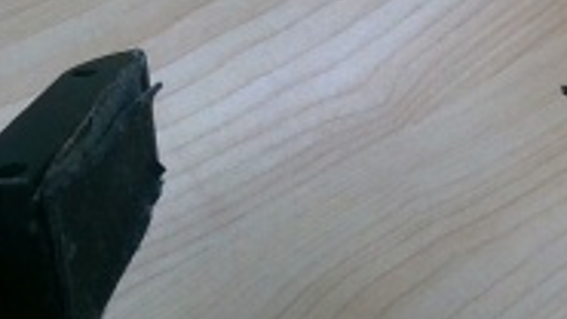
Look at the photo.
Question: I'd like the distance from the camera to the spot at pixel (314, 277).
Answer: 17.3 centimeters

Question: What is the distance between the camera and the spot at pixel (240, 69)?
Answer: 19.9 centimeters

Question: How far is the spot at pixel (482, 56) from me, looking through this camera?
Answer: 20.3 centimeters

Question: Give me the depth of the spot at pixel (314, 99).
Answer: 19.5 centimeters

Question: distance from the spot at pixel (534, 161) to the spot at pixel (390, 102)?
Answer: 4.5 centimeters

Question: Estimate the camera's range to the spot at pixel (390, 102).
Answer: 19.5 centimeters

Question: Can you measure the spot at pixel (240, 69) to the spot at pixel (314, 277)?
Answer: 6.6 centimeters

